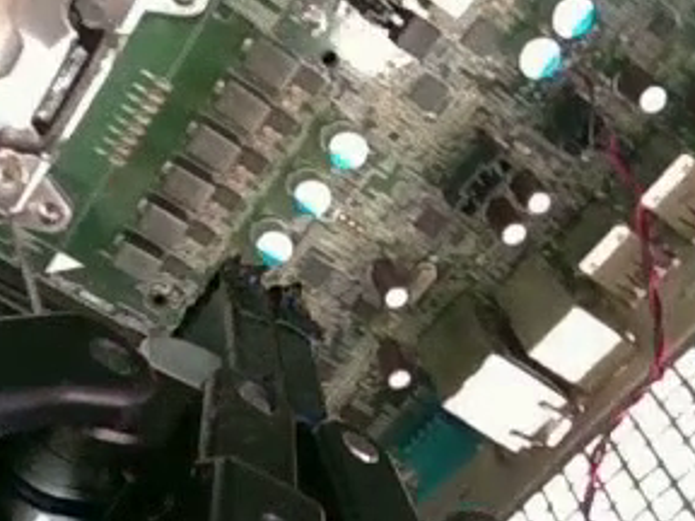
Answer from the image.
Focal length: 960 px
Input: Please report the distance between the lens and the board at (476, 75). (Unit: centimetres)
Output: 21.0 centimetres
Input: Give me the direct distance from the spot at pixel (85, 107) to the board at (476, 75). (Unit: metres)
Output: 0.081 metres
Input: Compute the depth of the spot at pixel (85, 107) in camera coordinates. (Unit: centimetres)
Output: 19.7 centimetres
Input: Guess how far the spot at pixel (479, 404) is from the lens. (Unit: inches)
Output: 8.3 inches
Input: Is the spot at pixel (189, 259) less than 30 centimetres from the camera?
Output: yes
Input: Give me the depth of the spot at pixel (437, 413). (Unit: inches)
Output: 9.5 inches
